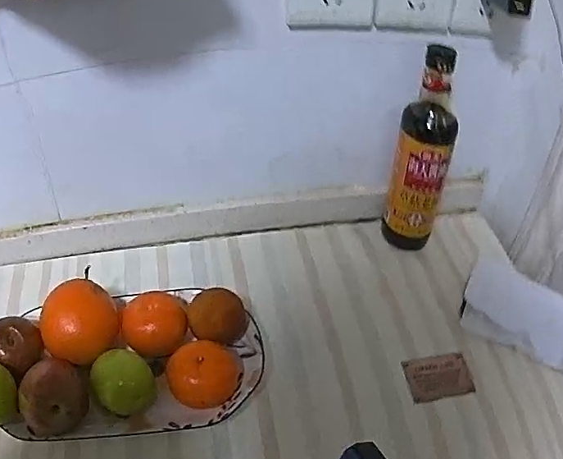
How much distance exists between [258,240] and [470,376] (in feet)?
0.95

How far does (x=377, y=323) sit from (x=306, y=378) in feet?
0.34

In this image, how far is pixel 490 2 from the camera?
1.501 feet

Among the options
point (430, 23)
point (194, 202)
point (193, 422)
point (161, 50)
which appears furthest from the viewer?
point (194, 202)

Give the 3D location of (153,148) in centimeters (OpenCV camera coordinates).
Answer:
(-13.2, -8.8, 52.5)

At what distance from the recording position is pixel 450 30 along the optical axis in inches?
19.75

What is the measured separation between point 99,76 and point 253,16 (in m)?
0.16

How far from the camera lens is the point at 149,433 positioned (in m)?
0.42

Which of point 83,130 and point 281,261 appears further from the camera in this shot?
point 281,261

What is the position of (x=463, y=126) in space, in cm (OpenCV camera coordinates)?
(23.1, -13.1, 59.7)

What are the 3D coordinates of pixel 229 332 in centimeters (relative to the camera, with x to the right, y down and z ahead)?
(-4.6, 9.3, 45.5)

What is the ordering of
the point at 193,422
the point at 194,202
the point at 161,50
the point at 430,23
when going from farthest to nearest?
the point at 194,202, the point at 430,23, the point at 161,50, the point at 193,422

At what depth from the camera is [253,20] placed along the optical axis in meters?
0.46

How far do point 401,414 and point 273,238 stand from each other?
0.26m

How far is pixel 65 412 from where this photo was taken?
37.7 centimetres

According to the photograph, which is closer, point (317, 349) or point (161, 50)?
point (161, 50)

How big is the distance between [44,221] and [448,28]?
19.99 inches

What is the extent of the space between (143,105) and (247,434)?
33.2 cm

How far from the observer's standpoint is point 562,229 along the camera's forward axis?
0.56 m

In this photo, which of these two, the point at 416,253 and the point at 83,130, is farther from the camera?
the point at 416,253

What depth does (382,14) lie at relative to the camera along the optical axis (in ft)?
1.55

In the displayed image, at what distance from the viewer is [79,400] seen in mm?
386

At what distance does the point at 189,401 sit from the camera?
40.9 cm
